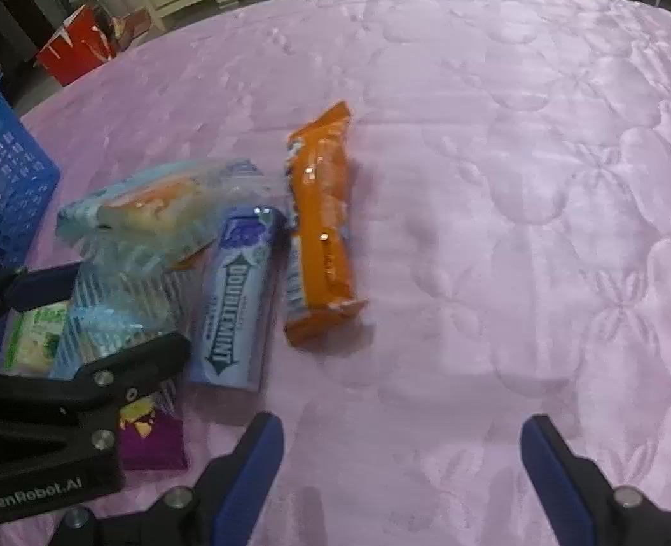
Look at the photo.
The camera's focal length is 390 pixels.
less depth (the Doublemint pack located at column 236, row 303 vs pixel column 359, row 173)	the Doublemint pack located at column 236, row 303
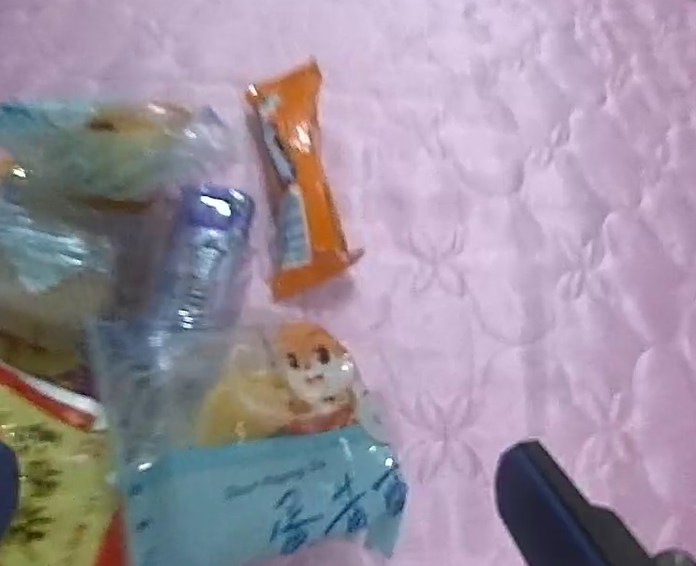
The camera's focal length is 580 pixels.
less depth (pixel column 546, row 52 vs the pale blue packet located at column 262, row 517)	the pale blue packet located at column 262, row 517
